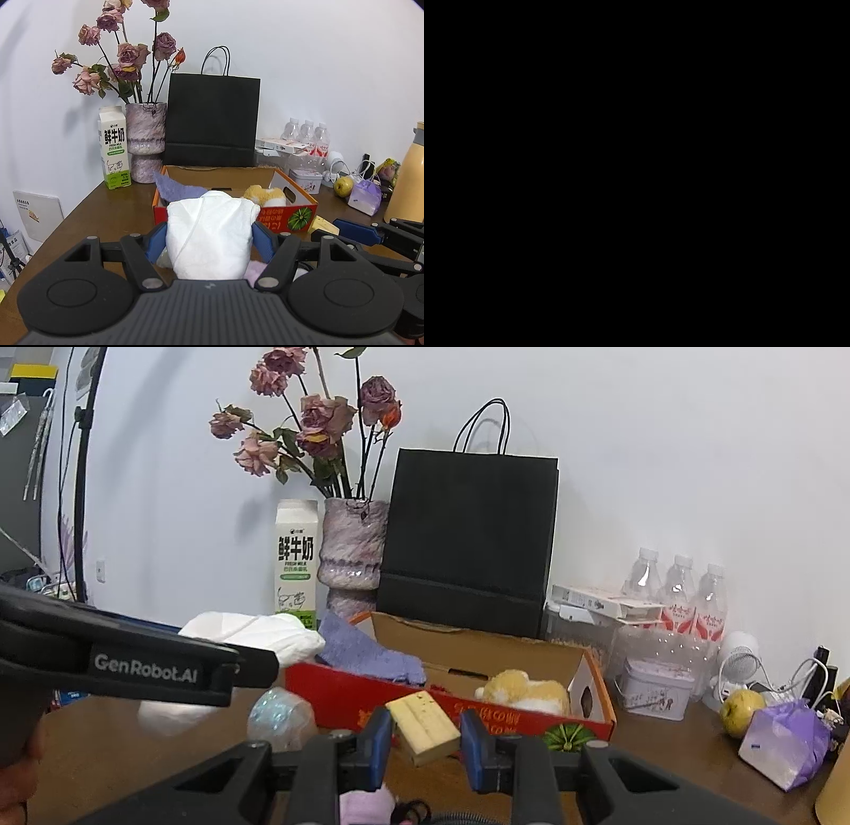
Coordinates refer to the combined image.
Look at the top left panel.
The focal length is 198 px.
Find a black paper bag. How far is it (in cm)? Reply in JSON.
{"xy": [212, 120], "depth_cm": 52.5}
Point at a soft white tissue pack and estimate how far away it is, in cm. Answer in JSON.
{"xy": [209, 234], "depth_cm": 13.1}
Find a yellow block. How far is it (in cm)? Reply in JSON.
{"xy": [322, 224], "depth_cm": 16.8}
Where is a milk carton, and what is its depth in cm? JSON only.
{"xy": [114, 148], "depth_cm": 49.5}
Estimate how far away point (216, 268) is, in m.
0.115
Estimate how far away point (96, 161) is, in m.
0.665
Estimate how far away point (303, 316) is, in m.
0.040
